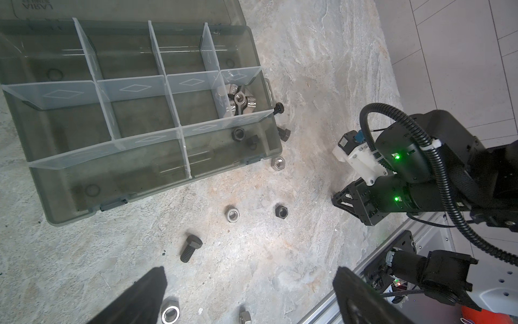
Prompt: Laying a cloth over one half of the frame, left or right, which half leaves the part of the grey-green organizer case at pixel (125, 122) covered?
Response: left

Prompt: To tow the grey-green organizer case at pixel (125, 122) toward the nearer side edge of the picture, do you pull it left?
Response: yes

